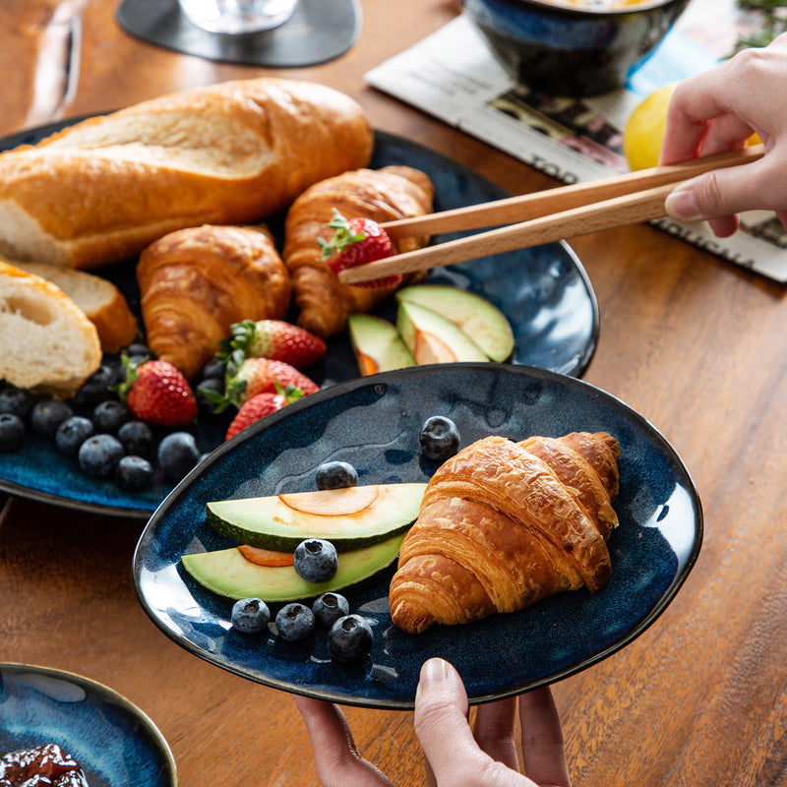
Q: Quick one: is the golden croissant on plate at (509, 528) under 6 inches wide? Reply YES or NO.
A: YES
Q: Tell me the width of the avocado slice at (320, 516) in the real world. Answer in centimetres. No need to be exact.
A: Best guess: 2 centimetres.
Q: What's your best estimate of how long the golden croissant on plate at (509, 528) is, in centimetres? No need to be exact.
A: I'd put the golden croissant on plate at (509, 528) at 11 centimetres.
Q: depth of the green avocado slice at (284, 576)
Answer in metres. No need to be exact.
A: Estimated at 0.55 metres.
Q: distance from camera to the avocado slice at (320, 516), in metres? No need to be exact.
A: Close to 0.56 metres.
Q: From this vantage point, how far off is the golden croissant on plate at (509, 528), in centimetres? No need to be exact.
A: Maybe 52 centimetres.
